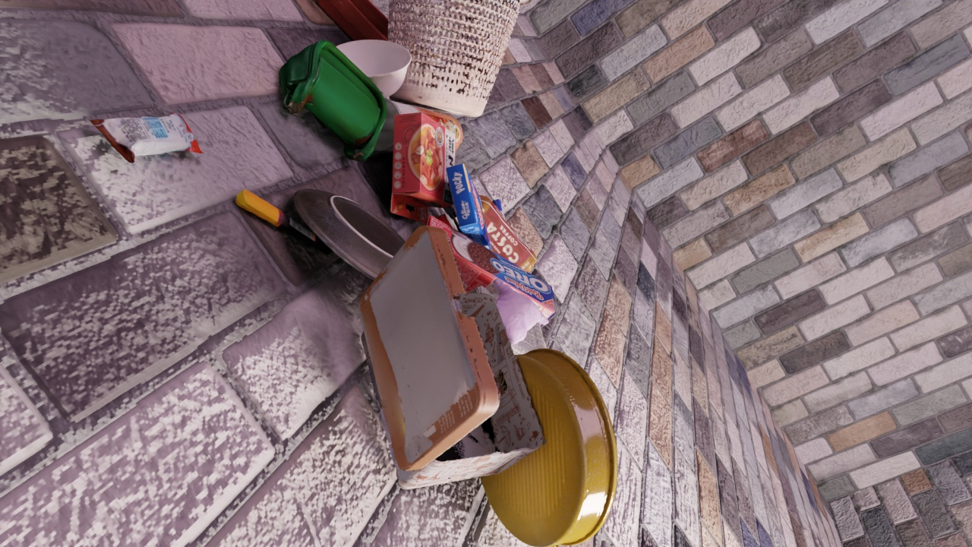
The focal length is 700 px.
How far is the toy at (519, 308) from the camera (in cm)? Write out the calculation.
Endpoints: (491, 282), (525, 338)
Real size ≈ 7.5 cm
Size in pixels = √((525 - 491)² + (338 - 282)²) = 66 px
Depth = focal length × real size / size in pixels = 700 × 7.5 / 66 = 79.5 cm
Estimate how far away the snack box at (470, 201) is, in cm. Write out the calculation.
Endpoints: (458, 164), (477, 243)
Real size ≈ 11.2 cm
Size in pixels = √((477 - 458)² + (243 - 164)²) = 81 px
Depth = focal length × real size / size in pixels = 700 × 11.2 / 81 = 96.8 cm
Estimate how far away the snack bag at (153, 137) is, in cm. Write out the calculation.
Endpoints: (91, 120), (202, 153)
Real size ≈ 9.7 cm
Size in pixels = √((202 - 91)² + (153 - 120)²) = 116 px
Depth = focal length × real size / size in pixels = 700 × 9.7 / 116 = 58.5 cm
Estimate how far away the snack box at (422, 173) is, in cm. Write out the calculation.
Endpoints: (427, 110), (423, 222)
Real size ≈ 14.9 cm
Size in pixels = √((427 - 423)² + (222 - 110)²) = 112 px
Depth = focal length × real size / size in pixels = 700 × 14.9 / 112 = 93.1 cm
